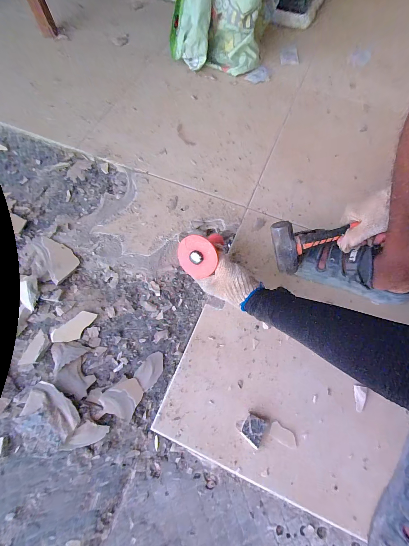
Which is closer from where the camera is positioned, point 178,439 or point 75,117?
point 178,439

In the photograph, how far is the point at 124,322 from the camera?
47.8cm

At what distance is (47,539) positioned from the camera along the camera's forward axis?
354 mm

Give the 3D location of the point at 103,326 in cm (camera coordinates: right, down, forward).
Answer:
(-19.9, 10.5, 47.2)

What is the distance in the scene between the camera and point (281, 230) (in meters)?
0.428

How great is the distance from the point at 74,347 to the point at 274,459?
403 mm

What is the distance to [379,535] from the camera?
13.39 inches

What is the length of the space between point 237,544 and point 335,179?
75.6 cm

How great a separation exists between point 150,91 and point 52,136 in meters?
0.309

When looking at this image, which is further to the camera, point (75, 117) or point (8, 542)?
point (75, 117)

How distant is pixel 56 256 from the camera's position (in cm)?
51.0

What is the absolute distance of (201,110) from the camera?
27.25 inches

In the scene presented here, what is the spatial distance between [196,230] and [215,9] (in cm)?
60.9

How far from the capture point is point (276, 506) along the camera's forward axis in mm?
373

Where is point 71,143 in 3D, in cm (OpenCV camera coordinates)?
(-34.8, -33.8, 62.5)

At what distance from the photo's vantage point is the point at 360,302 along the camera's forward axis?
0.510m

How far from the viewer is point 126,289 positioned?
50.3 cm

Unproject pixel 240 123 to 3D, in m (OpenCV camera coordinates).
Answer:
(0.101, -0.424, 0.678)

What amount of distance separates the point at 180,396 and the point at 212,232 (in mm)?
345

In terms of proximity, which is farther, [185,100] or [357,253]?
[185,100]

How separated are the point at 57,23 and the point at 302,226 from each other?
3.364 feet
